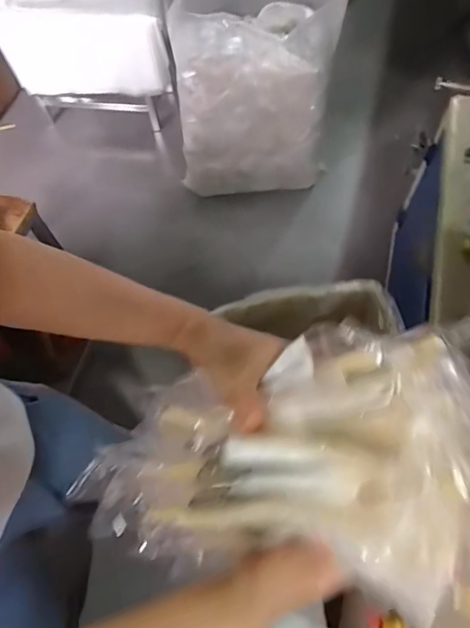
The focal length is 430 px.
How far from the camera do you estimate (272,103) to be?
1331 millimetres

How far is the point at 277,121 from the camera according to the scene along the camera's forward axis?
4.547ft

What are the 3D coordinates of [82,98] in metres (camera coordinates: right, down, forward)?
(-0.675, -0.961, 1.814)

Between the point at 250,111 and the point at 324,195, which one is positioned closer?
the point at 250,111

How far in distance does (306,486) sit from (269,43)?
4.233 feet

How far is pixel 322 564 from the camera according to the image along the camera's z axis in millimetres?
281

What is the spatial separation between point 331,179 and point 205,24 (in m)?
0.731

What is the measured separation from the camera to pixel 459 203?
0.865 meters

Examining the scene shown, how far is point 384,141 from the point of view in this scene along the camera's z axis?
6.343 feet

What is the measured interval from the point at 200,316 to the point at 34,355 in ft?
2.838

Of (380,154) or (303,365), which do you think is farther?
(380,154)

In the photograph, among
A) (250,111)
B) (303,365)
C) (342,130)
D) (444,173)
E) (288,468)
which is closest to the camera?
(288,468)

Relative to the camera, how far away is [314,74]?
126.3 cm

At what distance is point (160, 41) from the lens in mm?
1529

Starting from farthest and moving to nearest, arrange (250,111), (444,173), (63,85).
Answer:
(63,85), (250,111), (444,173)

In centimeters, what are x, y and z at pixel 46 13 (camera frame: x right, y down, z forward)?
(-70.6, -113.1, 151.3)

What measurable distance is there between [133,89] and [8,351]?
1256 mm

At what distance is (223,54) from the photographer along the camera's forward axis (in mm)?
1214

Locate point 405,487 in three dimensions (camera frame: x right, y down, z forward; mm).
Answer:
(90, 89, 231)

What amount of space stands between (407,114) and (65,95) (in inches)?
60.24

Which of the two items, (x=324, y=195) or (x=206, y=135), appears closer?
(x=206, y=135)

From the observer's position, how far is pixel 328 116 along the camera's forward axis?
156.7 cm

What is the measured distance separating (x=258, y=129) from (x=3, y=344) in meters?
1.024
